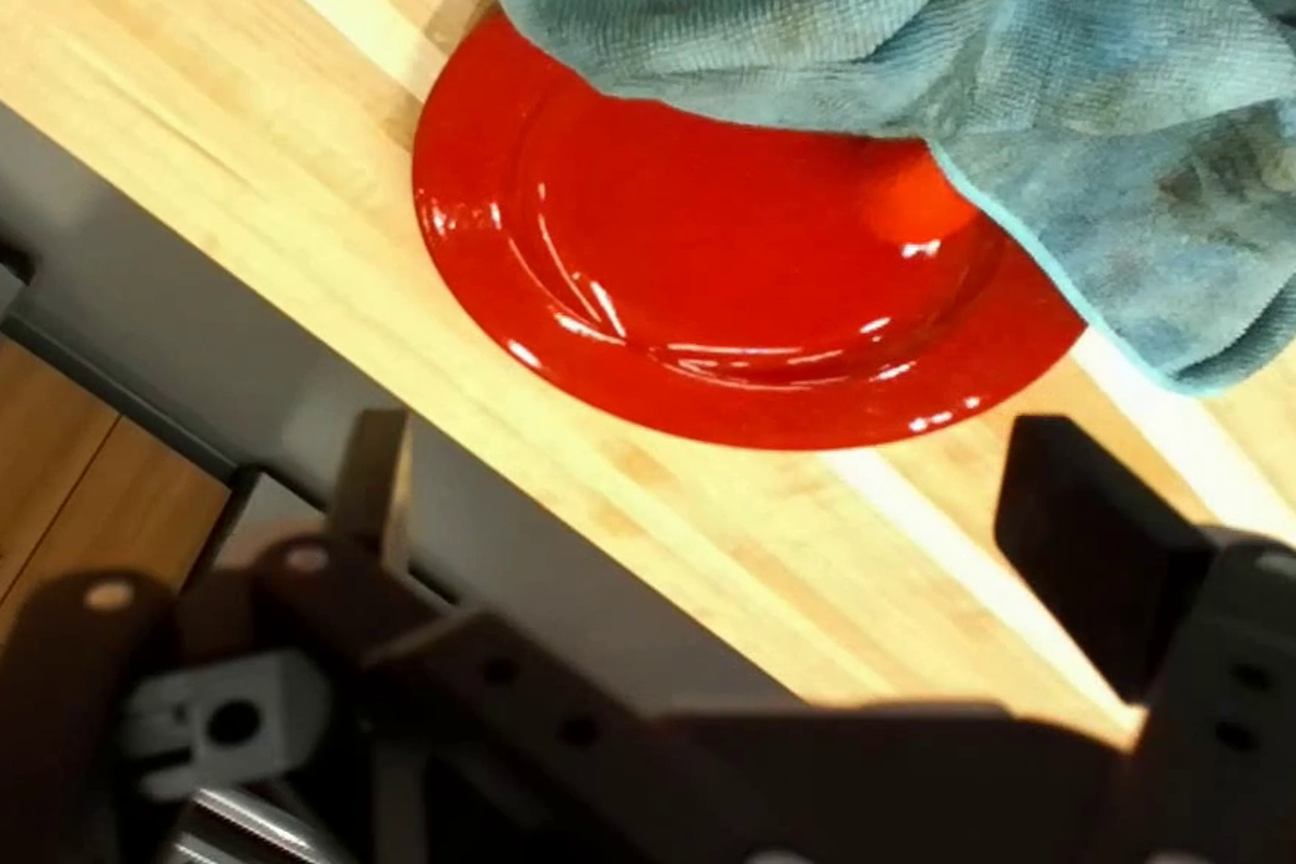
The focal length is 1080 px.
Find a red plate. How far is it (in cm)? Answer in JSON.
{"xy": [743, 274], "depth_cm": 45.0}
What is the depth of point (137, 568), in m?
2.56
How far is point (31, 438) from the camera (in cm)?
241.1
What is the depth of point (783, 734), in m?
0.09
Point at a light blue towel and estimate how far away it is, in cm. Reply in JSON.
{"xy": [1141, 68], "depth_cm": 27.8}
